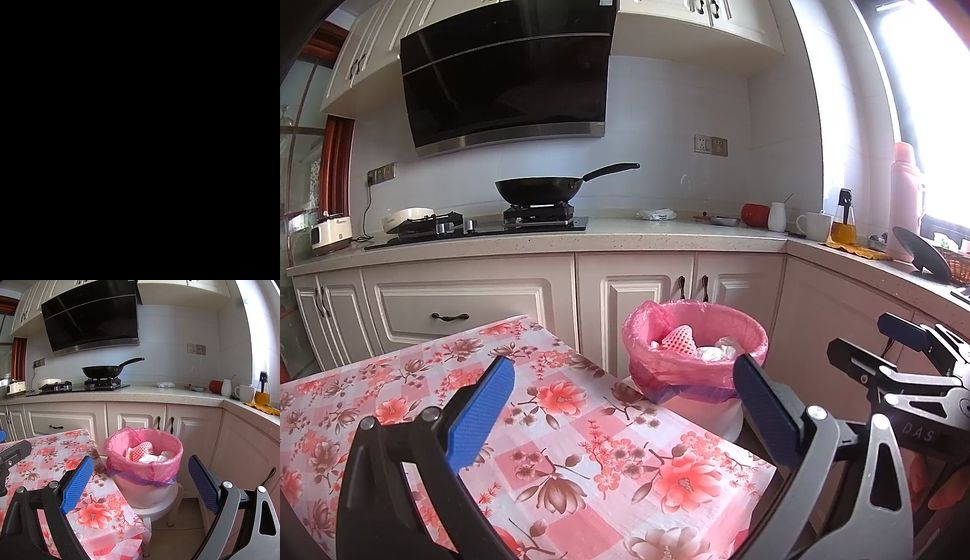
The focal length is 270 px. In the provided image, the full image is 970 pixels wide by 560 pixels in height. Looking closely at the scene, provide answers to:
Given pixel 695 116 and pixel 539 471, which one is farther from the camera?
pixel 695 116

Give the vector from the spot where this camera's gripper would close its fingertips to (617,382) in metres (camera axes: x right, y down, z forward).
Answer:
(-0.010, 0.125, 0.280)

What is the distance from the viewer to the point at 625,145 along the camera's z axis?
1073 millimetres

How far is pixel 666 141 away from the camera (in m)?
1.086

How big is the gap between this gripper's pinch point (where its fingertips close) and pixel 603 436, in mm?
233

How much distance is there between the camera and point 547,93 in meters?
0.814

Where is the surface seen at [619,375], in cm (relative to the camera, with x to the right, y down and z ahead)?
(-1.1, 26.6, 74.7)

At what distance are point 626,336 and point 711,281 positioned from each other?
364 millimetres

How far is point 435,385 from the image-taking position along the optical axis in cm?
34.5

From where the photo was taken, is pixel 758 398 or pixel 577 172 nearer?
pixel 758 398

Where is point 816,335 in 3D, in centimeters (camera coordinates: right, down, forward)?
(50.9, 13.7, 55.9)

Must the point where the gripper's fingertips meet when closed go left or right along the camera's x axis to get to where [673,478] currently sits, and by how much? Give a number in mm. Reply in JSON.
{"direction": "right", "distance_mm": 56}

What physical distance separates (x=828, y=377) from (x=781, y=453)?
2.170 feet

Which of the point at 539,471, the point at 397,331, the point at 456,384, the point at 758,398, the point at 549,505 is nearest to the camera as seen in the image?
the point at 758,398

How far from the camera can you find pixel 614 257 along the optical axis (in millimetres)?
632

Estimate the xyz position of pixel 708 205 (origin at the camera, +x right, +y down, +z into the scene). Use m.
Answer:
(0.406, -0.378, 1.194)

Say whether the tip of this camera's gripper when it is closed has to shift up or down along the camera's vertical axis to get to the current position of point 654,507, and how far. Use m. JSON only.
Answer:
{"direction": "down", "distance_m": 0.194}

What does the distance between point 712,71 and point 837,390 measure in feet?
4.741

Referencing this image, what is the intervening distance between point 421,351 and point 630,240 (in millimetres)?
536

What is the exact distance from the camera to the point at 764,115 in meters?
0.947

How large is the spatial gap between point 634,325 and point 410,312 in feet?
2.244

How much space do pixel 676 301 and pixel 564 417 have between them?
12.89 inches

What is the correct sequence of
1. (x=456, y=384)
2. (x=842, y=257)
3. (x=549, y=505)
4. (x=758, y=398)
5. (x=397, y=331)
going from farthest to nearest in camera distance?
(x=397, y=331) → (x=842, y=257) → (x=456, y=384) → (x=549, y=505) → (x=758, y=398)

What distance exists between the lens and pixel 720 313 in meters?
0.525

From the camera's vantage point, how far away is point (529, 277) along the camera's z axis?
62.5 cm

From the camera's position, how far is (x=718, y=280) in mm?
687

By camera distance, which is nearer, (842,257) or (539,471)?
(539,471)
